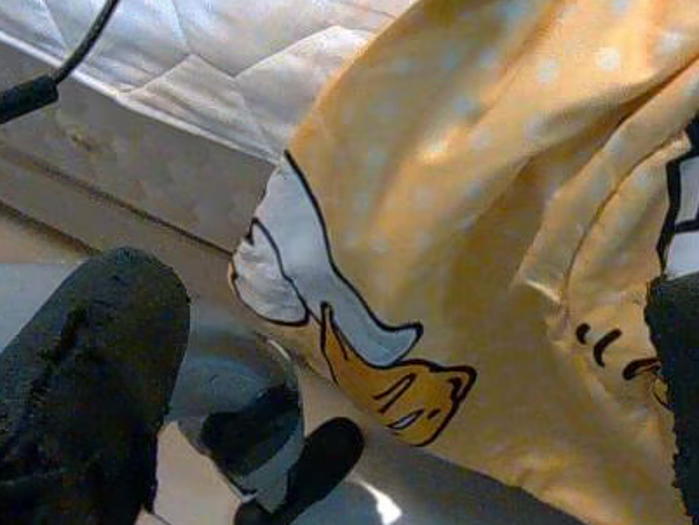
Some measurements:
<question>Can you tell how far pixel (400, 128) is from the camera? Give it in cm. Digits only.</question>
<answer>37.7</answer>
<question>Find the draped blanket. Give the pixel, then the depth in cm.</question>
<answer>(595, 164), 32.9 centimetres</answer>
<question>dist pixel (372, 334) to pixel (377, 365)? Give it in cm. Digits only.</question>
<answer>3.4</answer>
